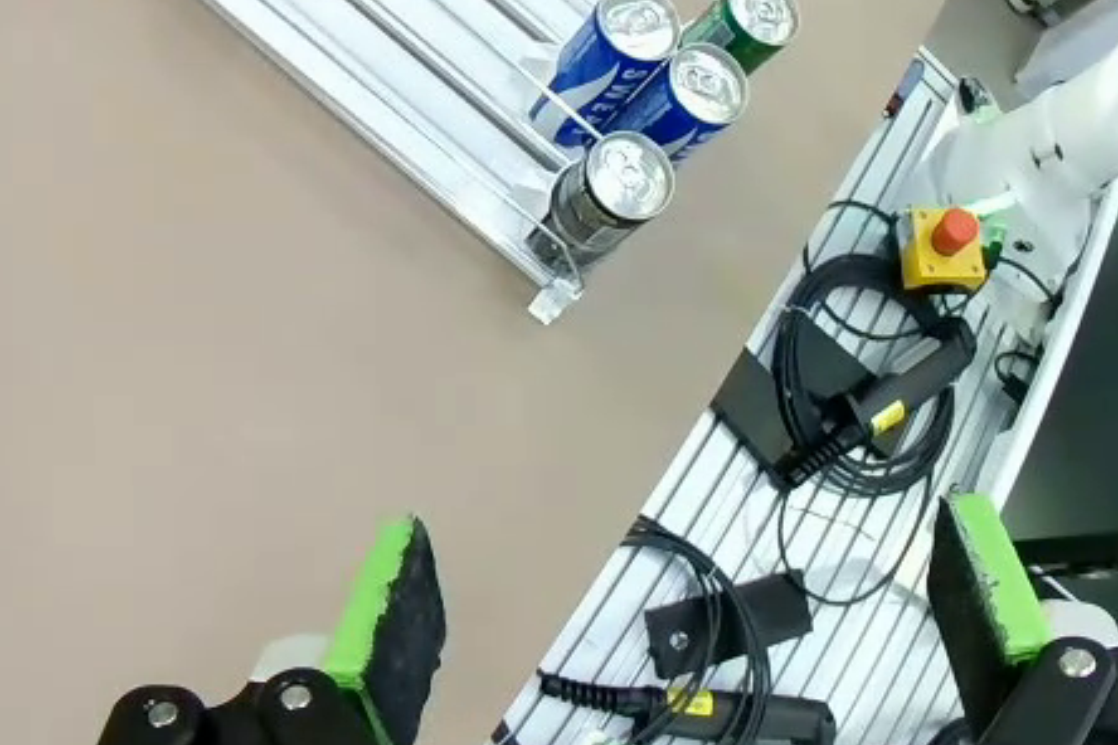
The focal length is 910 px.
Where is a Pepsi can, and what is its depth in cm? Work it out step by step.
Pixel: (693, 101)
Opposite edges: (656, 78), (714, 134)
Apparent size = sqrt((714 - 656)**2 + (134 - 78)**2) = 81 px
True size ~ 4.6 cm
Depth = focal length * true size / apparent size = 910 * 4.6 / 81 = 51.7 cm
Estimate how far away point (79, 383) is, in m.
0.468
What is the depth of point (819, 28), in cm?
75.9
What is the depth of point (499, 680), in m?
0.522
